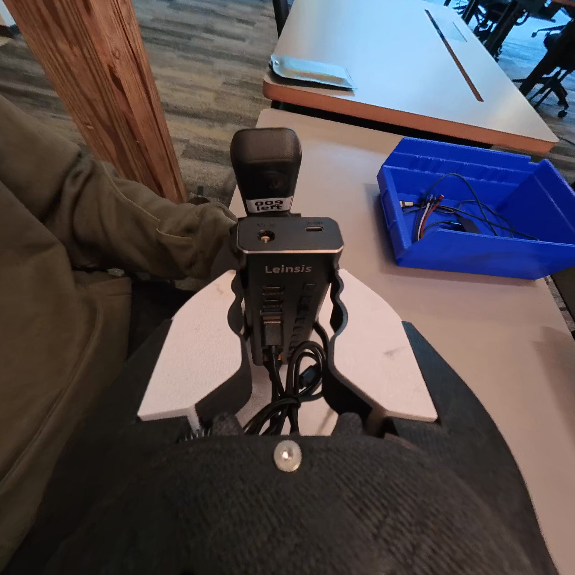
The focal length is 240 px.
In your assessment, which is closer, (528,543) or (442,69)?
(528,543)

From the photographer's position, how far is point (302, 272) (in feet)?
0.409

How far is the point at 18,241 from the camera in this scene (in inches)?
9.48

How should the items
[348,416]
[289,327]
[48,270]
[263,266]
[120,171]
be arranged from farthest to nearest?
[120,171], [48,270], [289,327], [263,266], [348,416]

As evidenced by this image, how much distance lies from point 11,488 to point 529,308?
0.676 meters

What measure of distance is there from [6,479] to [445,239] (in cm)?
51.5

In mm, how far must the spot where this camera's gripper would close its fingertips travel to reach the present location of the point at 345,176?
444

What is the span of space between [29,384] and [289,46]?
3.117ft

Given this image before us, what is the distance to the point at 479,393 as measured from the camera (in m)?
0.319

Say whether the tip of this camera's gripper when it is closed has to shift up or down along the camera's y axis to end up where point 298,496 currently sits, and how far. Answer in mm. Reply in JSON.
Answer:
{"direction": "down", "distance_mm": 46}

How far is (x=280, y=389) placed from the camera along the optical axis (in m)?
0.156

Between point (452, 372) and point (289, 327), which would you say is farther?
point (289, 327)

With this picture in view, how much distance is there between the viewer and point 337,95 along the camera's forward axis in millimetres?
581

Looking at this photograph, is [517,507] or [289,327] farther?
[289,327]

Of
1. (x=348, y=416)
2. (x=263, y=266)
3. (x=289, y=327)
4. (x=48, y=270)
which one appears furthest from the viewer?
(x=48, y=270)

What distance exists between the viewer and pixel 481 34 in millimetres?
3284

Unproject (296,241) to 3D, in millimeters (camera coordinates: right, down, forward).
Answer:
(4, -22, 115)

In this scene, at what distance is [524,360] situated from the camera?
1.156 ft

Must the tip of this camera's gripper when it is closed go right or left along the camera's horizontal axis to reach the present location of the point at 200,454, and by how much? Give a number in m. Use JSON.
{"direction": "left", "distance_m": 0.018}

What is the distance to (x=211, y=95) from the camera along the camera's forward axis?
1933 millimetres

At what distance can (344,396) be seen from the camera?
7.0 centimetres

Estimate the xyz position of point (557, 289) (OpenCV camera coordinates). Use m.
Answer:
(0.483, 0.003, 0.431)

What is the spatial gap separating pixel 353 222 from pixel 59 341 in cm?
44.0

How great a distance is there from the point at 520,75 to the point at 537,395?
4730mm

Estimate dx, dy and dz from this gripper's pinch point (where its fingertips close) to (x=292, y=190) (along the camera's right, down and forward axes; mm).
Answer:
(4, -67, 41)

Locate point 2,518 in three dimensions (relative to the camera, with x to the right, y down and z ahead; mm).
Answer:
(-237, 192, 201)

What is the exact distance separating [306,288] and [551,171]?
581 millimetres
